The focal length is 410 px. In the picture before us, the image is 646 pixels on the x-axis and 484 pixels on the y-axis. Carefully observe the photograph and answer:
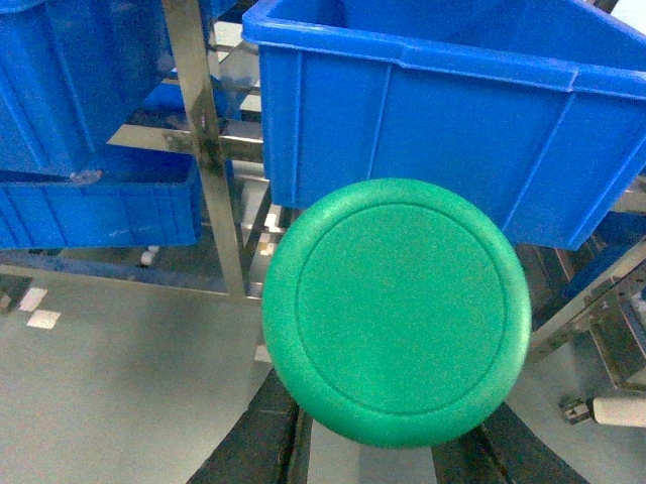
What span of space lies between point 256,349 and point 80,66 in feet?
2.66

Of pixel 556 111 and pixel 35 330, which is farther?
pixel 35 330

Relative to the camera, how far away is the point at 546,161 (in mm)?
336

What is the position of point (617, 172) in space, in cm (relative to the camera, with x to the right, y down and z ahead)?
(23.7, -6.5, 33.3)

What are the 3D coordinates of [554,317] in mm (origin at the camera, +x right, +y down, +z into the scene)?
(451, 134, 814)

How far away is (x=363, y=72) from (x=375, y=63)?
0.01 metres

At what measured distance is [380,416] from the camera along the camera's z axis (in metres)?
0.06

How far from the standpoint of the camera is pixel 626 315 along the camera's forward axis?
82.2cm

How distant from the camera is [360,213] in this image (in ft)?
0.21

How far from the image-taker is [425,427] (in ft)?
0.20

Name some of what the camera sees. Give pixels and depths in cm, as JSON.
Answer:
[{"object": "green button", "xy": [396, 314], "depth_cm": 6.5}, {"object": "blue bin", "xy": [454, 121], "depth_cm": 31.7}]

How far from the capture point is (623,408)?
87.8 cm

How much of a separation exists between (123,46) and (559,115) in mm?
466

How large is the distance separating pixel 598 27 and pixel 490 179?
271 mm

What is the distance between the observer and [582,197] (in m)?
0.36

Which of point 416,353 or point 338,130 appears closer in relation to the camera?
point 416,353

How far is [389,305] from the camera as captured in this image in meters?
0.07

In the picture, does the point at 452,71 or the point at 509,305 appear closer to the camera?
the point at 509,305
